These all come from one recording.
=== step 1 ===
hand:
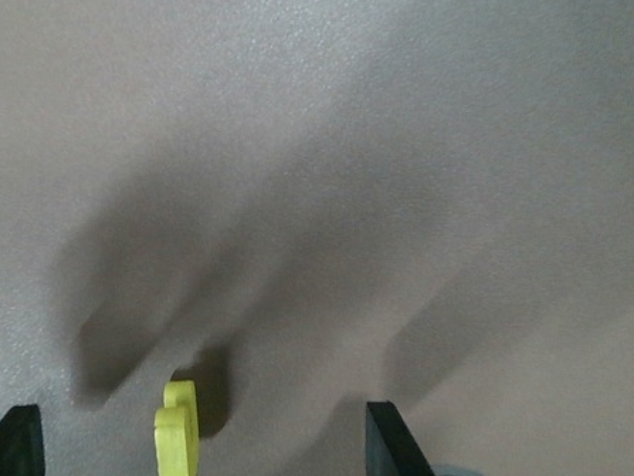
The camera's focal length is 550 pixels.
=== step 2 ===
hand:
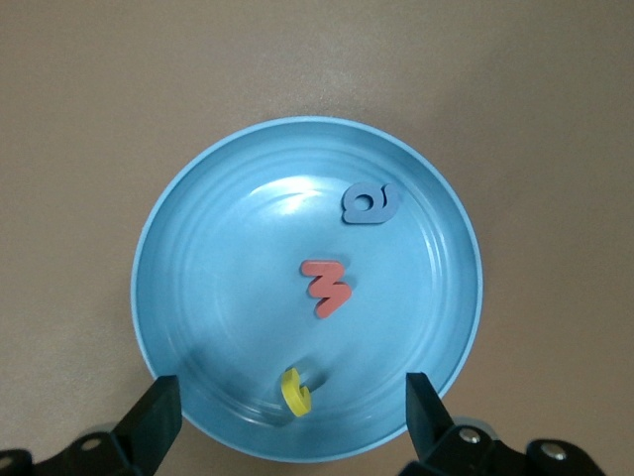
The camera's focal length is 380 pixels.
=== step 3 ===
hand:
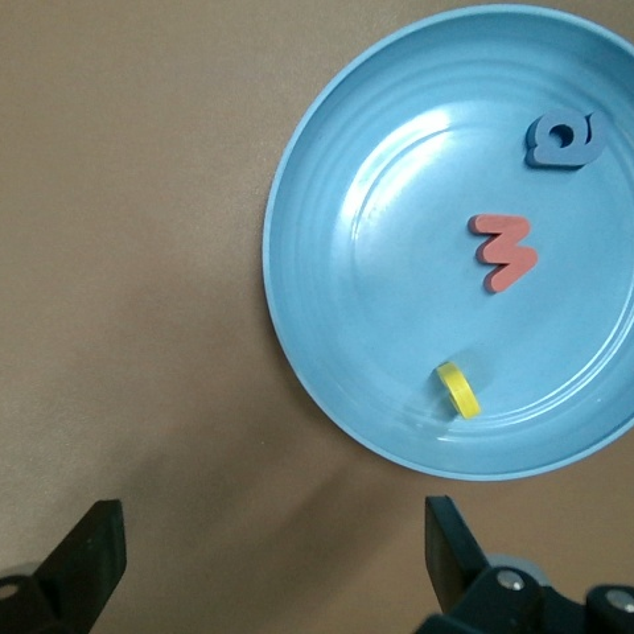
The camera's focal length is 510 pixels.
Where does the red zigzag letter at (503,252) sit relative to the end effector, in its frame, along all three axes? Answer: Right 3.9 inches, up 3.2 inches and forward 2.9 inches
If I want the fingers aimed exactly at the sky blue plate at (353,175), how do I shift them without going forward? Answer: Right 1.2 inches and up 4.6 inches
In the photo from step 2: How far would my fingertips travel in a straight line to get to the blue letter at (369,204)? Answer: 4.5 inches
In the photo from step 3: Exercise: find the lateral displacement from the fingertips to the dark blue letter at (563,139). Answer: Right 5.0 inches
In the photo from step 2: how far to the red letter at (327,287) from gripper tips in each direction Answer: Right 0.6 inches, up 0.9 inches and forward 2.7 inches
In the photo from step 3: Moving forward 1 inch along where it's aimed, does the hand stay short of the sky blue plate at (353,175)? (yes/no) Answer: Yes
